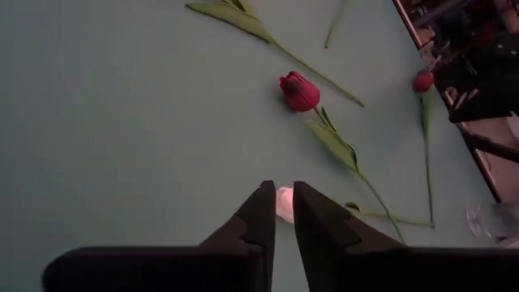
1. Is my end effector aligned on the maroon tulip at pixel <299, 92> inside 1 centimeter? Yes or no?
no
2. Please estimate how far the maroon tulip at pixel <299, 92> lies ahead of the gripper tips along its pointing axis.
0.175 meters
